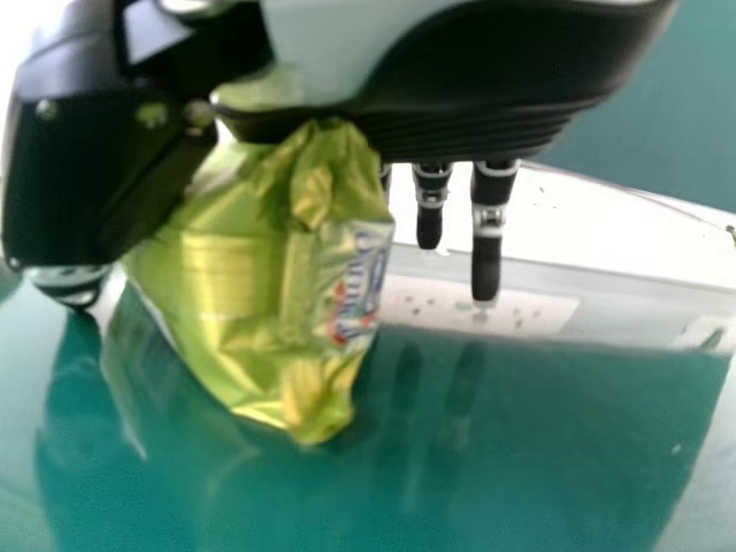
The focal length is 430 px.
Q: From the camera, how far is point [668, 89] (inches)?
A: Roughly 18.7 in from the viewpoint.
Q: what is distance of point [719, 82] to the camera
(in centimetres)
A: Approximately 46.7 cm.
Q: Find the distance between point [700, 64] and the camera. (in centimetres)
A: It's roughly 46.2 cm from the lens.
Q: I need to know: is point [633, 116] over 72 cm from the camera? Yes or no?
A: No
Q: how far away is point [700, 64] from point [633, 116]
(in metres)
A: Close to 0.144 m.
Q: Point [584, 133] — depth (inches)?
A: 19.6 in, roughly.
